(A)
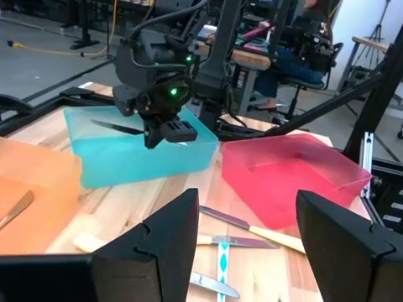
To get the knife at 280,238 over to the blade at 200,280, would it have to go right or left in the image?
Left
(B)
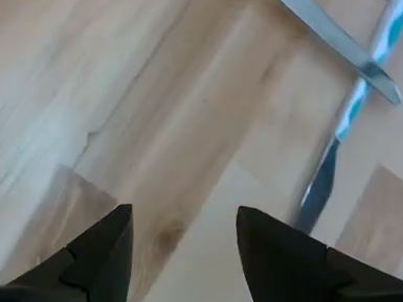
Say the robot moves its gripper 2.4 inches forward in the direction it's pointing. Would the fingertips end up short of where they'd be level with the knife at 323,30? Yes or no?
Yes
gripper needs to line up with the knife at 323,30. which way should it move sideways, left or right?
Right
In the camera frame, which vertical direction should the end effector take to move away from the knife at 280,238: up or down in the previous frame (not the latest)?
Up
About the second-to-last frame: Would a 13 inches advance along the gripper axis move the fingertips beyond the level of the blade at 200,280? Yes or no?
Yes
